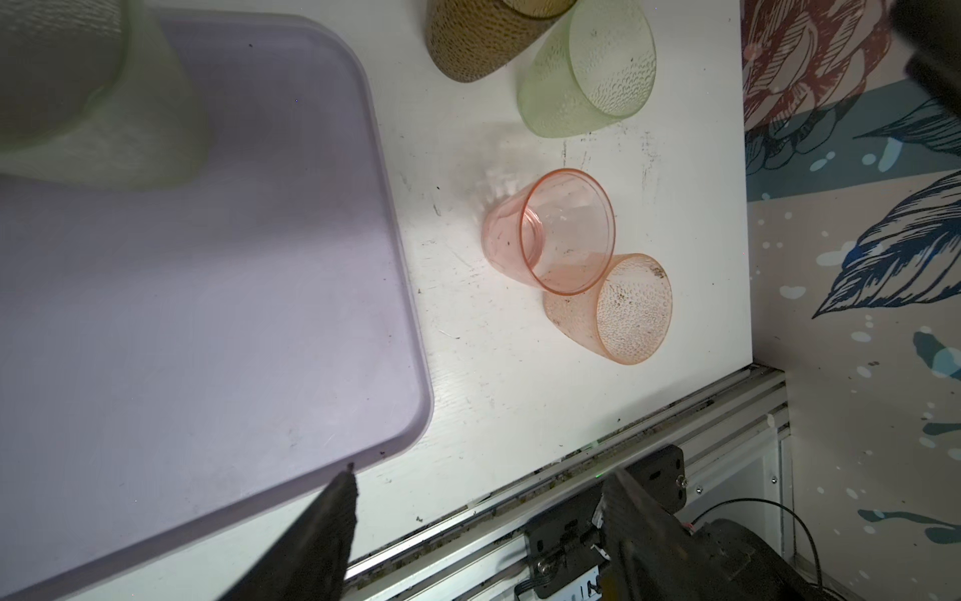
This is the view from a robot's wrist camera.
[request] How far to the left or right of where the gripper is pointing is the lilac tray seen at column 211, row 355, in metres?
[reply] 0.160 metres left to line up with the lilac tray seen at column 211, row 355.
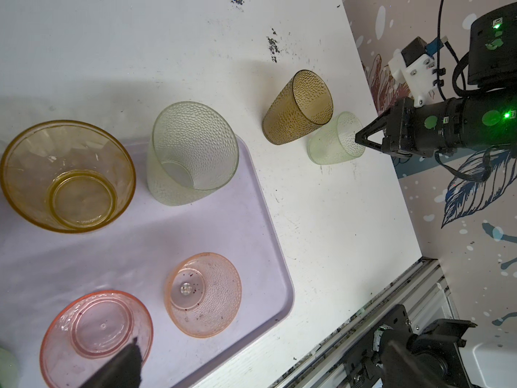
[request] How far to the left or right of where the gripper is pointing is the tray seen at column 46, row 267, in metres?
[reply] 0.206 metres left to line up with the tray seen at column 46, row 267.
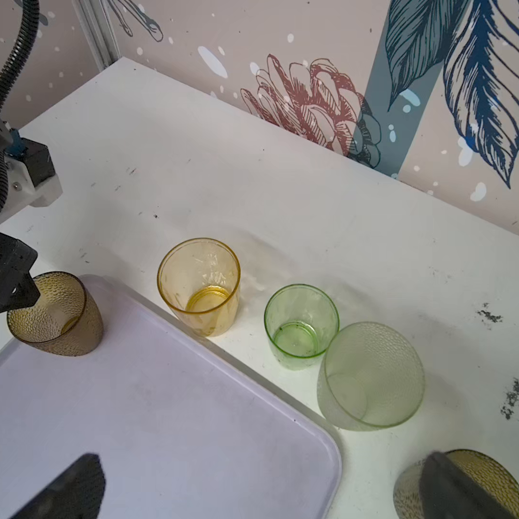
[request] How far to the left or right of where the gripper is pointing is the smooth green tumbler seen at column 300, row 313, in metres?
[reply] 0.049 metres right to line up with the smooth green tumbler seen at column 300, row 313.
